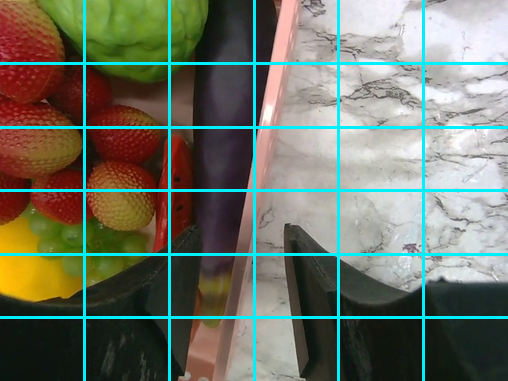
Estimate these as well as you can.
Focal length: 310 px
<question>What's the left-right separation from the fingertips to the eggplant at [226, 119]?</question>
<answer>1.0 centimetres left</answer>
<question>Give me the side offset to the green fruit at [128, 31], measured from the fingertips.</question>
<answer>4.7 centimetres left</answer>
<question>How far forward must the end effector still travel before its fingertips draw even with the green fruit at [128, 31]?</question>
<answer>approx. 5.3 centimetres</answer>
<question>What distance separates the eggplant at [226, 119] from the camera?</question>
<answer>approx. 16.9 centimetres</answer>
